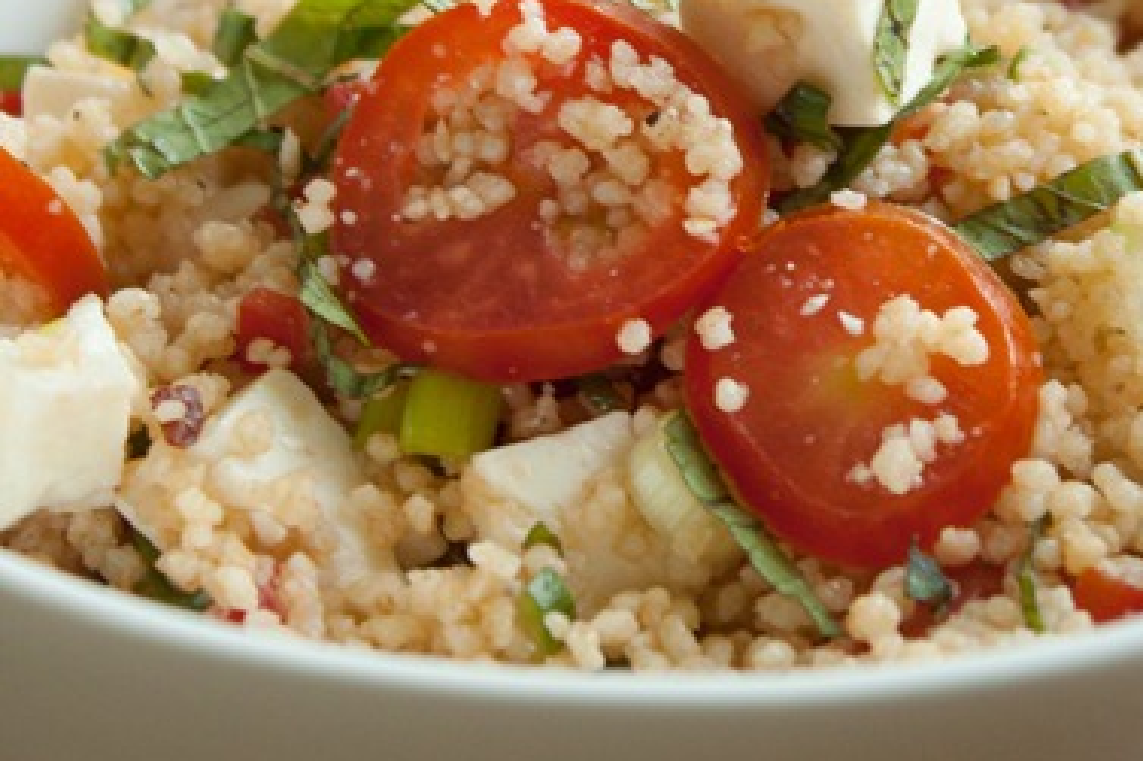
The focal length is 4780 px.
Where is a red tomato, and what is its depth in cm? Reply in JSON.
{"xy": [541, 186], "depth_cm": 30.8}
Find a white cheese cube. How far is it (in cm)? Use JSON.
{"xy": [817, 1], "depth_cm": 30.6}
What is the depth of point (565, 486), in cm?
29.9
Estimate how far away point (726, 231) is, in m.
0.306
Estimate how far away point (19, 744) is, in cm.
27.3
